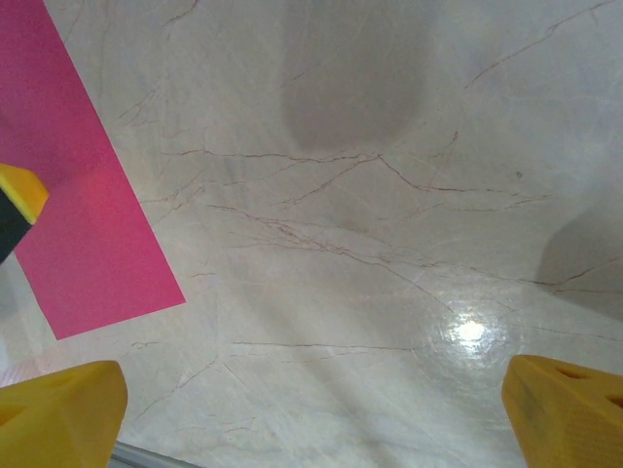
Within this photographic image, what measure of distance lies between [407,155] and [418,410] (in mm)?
96

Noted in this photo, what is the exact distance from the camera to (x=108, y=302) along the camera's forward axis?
25.1 centimetres

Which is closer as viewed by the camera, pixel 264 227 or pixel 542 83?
pixel 542 83

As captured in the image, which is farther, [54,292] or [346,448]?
[54,292]

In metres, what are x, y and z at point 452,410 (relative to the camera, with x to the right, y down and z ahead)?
(0.052, 0.063, 0.137)

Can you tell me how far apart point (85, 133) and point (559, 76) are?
21.3 cm

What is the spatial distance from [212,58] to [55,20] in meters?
0.105

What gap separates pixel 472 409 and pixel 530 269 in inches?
2.24

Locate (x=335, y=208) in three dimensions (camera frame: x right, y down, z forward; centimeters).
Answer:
(1.0, -1.0, 13.6)

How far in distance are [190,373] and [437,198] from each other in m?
0.180

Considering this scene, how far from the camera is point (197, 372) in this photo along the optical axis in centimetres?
22.0

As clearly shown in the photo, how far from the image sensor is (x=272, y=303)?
6.64 inches

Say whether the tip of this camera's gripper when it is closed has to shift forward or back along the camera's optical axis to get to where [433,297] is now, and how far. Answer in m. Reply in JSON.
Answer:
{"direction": "forward", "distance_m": 0.034}

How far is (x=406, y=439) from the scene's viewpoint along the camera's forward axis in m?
0.153

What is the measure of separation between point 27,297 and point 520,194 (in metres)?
0.381

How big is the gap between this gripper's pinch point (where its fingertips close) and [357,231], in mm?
58

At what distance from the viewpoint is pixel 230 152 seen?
0.154 metres

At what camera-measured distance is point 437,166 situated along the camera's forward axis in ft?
0.371

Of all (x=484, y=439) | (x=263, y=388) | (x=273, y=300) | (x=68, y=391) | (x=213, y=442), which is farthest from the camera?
(x=213, y=442)

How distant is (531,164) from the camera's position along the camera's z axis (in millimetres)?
100

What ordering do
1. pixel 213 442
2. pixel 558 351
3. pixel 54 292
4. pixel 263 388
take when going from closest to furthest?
pixel 558 351, pixel 263 388, pixel 213 442, pixel 54 292

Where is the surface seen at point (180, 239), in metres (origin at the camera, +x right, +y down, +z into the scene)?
(-0.063, 0.002, 0.189)

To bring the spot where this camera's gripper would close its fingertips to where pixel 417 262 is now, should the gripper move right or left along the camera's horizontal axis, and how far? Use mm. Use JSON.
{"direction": "right", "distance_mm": 35}

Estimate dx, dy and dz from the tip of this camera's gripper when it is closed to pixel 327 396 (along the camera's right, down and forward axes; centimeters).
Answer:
(0.8, 3.6, 7.6)

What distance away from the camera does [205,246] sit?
0.180 metres

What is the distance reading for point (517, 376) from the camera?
0.088 metres
